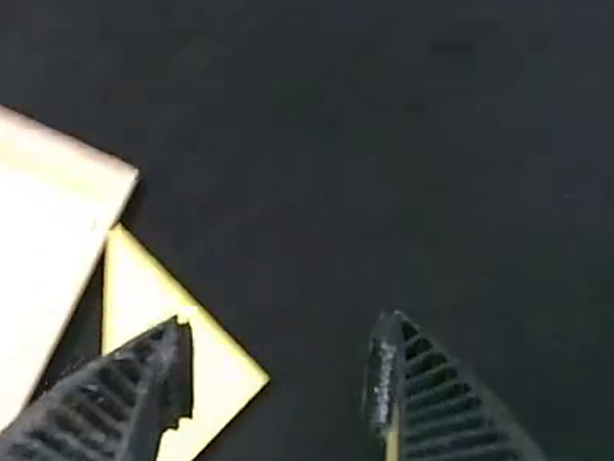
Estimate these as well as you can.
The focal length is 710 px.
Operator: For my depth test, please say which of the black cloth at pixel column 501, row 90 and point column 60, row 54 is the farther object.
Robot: The black cloth at pixel column 501, row 90, by depth.
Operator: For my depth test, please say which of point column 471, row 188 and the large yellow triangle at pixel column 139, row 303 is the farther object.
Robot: Point column 471, row 188, by depth.
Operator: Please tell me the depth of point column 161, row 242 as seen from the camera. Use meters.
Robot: About 0.231m from the camera.
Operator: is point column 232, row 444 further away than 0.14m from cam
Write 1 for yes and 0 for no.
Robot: 1
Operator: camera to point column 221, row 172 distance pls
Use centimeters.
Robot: About 24.3cm from the camera.
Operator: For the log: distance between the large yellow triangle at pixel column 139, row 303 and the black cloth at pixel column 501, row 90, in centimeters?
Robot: Somewhere around 16.0cm.
